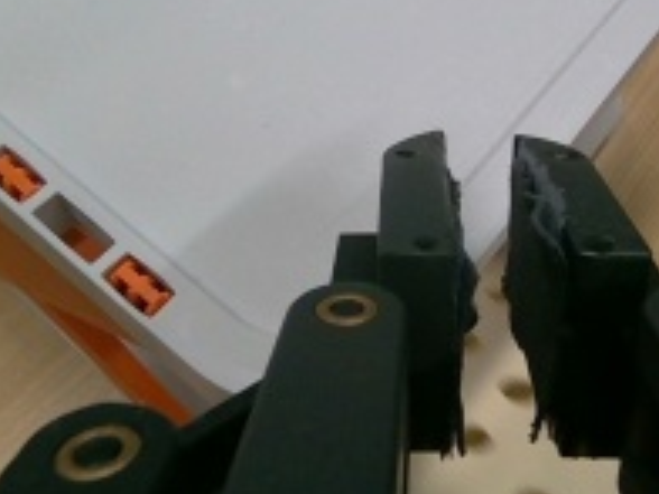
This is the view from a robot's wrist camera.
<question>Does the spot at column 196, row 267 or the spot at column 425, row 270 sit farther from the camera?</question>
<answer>The spot at column 196, row 267</answer>
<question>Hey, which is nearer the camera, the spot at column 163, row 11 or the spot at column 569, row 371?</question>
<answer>The spot at column 569, row 371</answer>
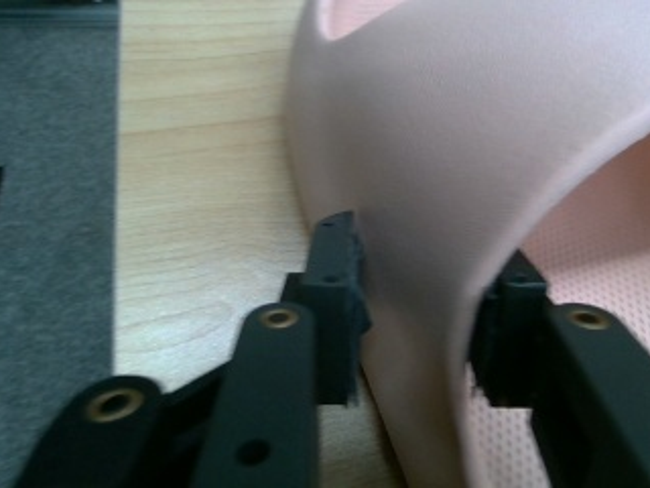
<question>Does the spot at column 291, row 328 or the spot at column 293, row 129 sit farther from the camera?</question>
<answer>The spot at column 293, row 129</answer>
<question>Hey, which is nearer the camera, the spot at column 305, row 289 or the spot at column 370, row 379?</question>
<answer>The spot at column 305, row 289</answer>
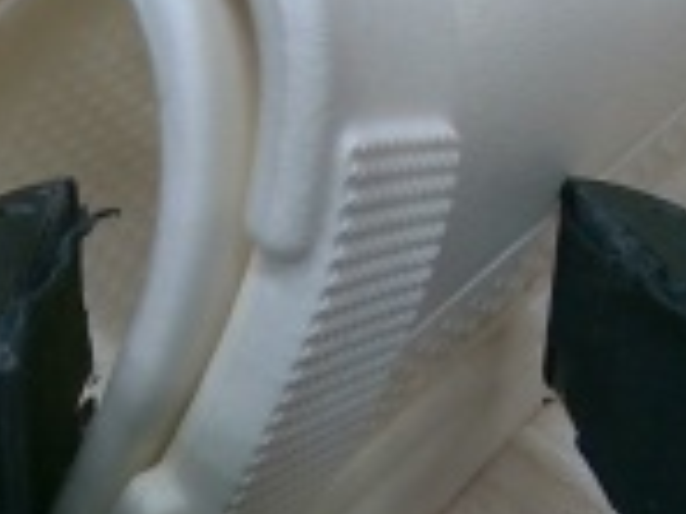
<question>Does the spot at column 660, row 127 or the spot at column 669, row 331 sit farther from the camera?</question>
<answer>The spot at column 660, row 127</answer>
